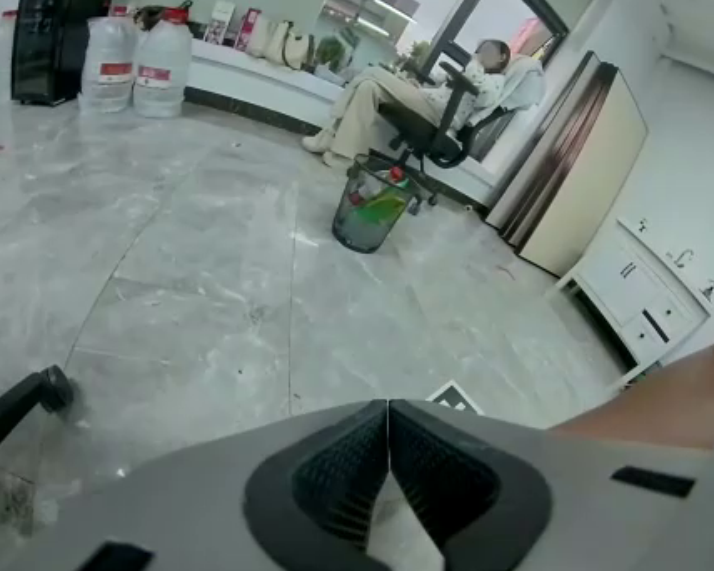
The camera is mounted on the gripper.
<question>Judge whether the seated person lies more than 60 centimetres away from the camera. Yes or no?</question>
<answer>Yes.</answer>
